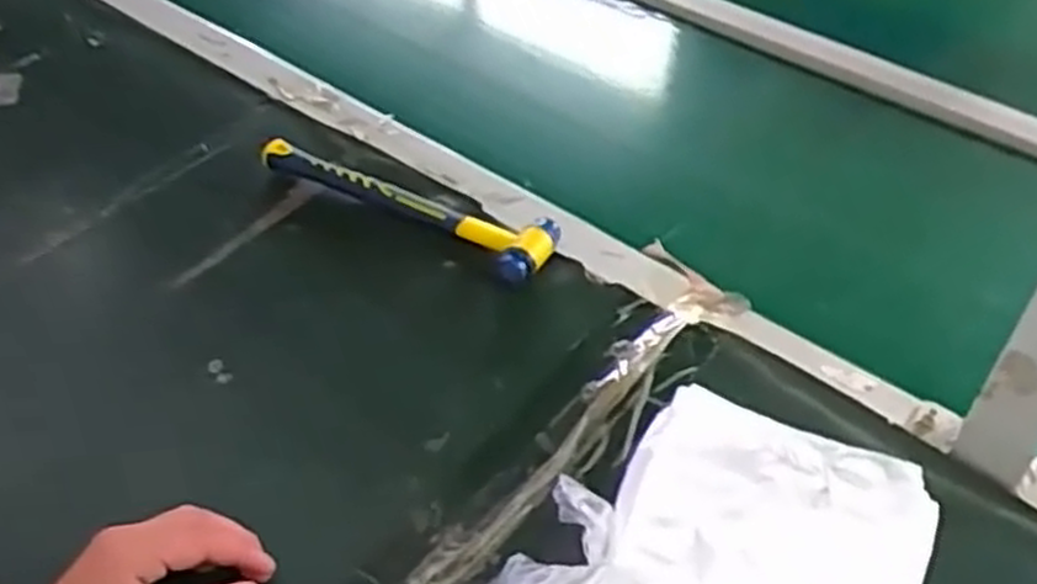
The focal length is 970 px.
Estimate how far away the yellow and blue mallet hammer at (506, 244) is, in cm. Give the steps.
Edges: (264, 163), (554, 252)
True span across the line of sight ≈ 23.0 cm
Span in pixels = √((554 − 264)² + (252 − 163)²) = 303 px
Distance from the camera = focal length × true span / span in pixels = 970 × 23.0 / 303 = 73.6 cm
